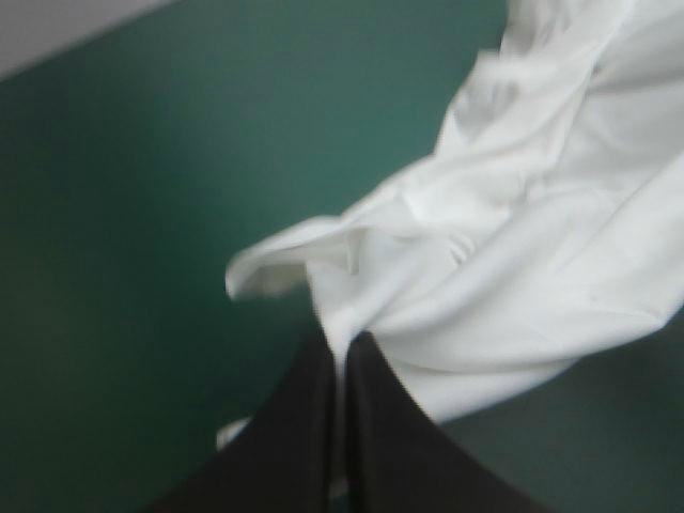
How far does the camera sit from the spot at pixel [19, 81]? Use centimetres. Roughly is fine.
51

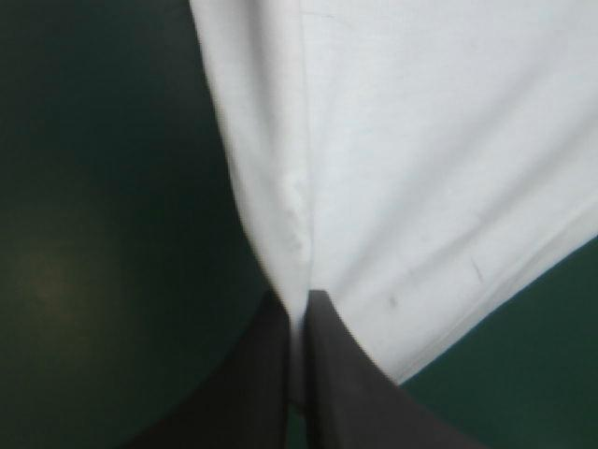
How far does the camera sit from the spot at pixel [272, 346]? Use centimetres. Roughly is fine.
9

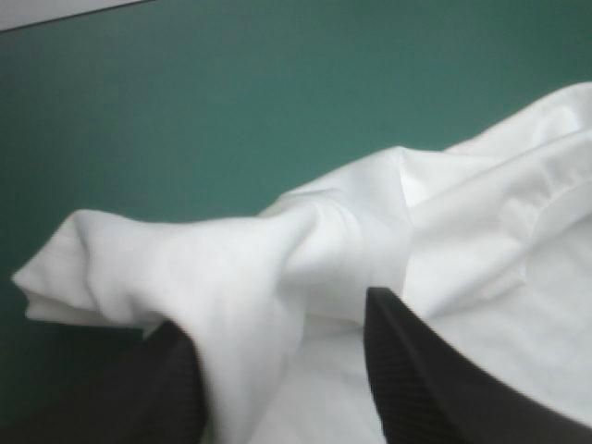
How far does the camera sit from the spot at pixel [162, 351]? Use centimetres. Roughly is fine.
8

